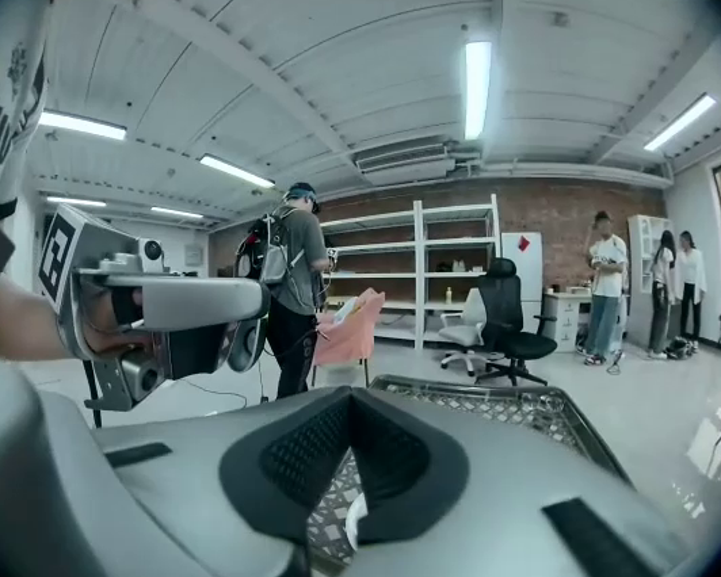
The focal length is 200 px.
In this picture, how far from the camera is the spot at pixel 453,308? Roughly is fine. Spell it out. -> two hundred thirty-two centimetres
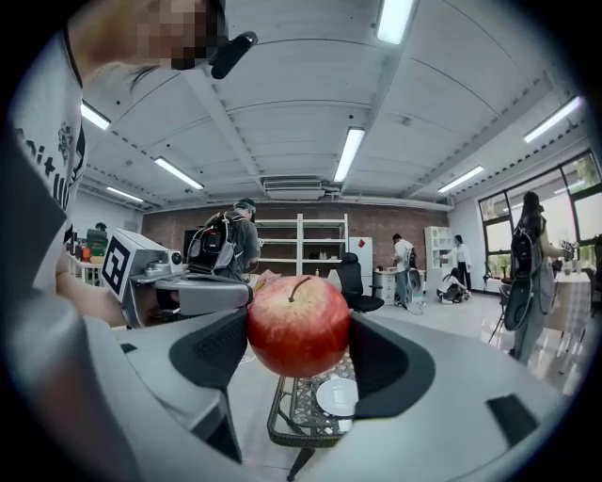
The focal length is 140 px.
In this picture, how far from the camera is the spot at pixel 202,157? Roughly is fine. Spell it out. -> one hundred ninety-three centimetres
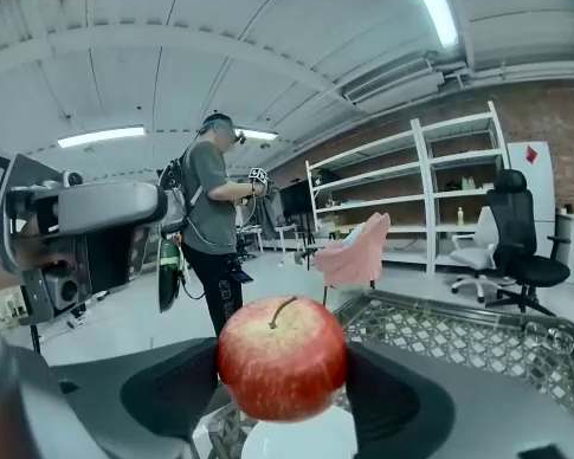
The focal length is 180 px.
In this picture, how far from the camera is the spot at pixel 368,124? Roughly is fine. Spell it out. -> two hundred sixty-one centimetres
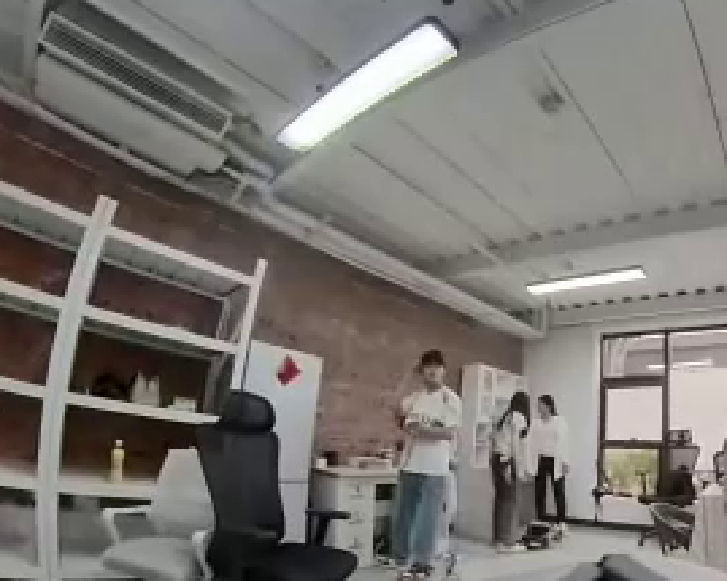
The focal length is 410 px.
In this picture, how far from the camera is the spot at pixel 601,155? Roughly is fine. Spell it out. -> two hundred eighteen centimetres
